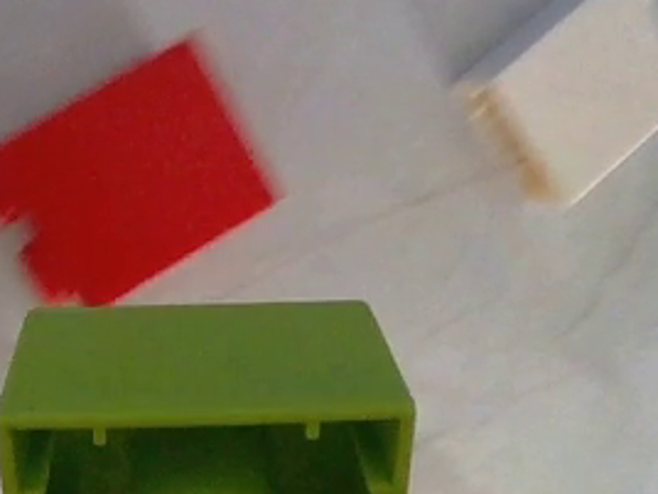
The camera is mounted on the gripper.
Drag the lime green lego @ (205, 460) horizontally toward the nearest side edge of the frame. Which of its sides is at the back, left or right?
Right
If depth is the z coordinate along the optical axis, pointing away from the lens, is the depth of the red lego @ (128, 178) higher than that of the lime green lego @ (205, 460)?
Yes
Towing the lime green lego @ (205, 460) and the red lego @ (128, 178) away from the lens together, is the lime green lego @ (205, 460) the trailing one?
Yes
